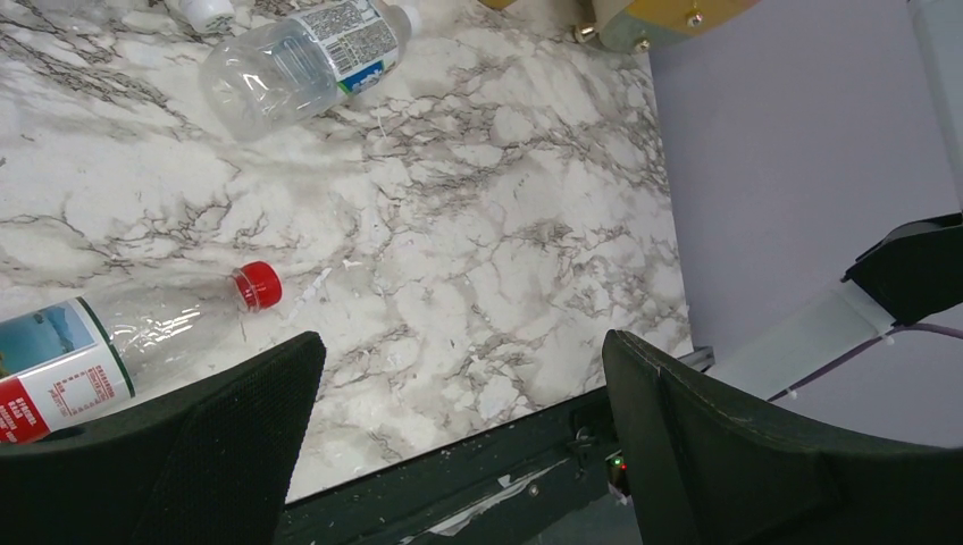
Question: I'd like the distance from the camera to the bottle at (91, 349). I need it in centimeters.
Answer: 24

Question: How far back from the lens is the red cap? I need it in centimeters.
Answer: 32

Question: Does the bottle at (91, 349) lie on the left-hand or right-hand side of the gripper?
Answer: left

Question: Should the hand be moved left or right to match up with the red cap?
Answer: left

